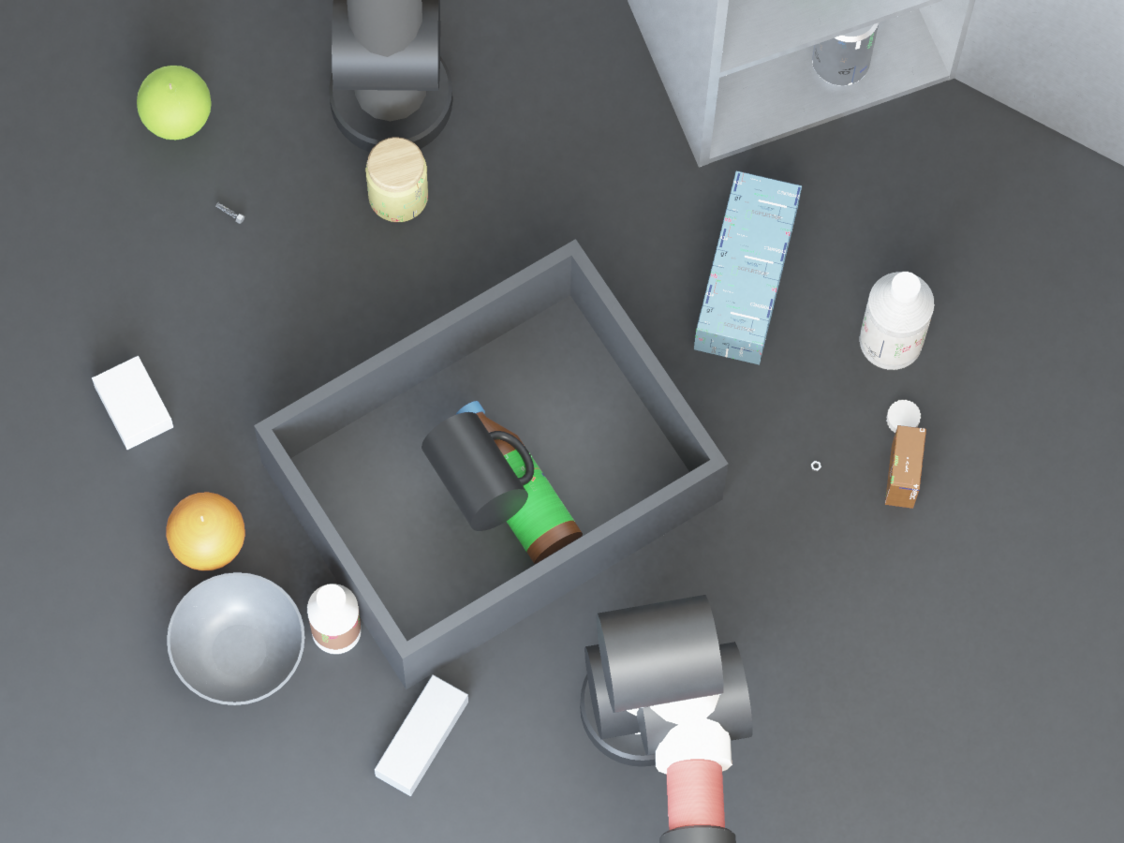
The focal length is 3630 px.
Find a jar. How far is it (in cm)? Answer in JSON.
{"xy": [396, 180], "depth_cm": 393.8}
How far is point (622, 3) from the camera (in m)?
4.118
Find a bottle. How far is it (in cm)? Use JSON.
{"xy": [334, 618], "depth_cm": 377.0}
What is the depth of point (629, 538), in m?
3.838
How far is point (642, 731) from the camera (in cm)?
365.6
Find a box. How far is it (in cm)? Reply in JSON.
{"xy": [905, 466], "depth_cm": 386.4}
